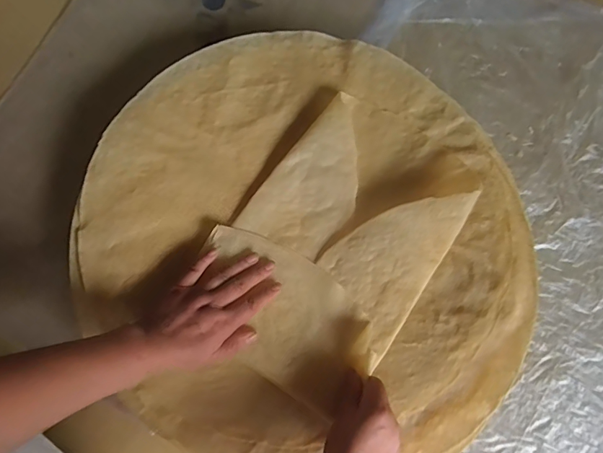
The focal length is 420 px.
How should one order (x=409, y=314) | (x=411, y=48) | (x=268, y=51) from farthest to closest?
(x=411, y=48) > (x=268, y=51) > (x=409, y=314)

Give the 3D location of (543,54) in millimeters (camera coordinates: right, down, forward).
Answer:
(365, -260, 633)

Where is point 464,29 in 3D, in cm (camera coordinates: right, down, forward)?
(25.0, -30.2, 64.3)

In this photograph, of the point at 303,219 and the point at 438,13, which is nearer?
the point at 303,219

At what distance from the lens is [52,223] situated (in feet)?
1.972

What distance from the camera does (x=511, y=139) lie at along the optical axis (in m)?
0.617

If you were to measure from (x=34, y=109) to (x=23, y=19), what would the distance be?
14.0 centimetres

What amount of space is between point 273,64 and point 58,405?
1.518ft

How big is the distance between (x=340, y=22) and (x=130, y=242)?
18.09 inches

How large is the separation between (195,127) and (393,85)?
10.73 inches

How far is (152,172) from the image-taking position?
535mm

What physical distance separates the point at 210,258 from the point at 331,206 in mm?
166

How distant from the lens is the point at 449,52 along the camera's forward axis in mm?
637

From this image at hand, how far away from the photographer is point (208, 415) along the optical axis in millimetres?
492

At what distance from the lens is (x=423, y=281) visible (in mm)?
517

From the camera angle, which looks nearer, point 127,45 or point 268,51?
point 268,51

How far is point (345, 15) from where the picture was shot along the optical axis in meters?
0.659

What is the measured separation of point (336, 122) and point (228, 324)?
0.916ft

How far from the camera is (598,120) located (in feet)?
2.026

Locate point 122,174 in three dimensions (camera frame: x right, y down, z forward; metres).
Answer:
(-0.224, -0.064, 0.524)

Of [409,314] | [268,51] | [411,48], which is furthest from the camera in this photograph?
[411,48]

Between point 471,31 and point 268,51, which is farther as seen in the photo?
point 471,31

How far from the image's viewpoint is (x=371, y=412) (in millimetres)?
444
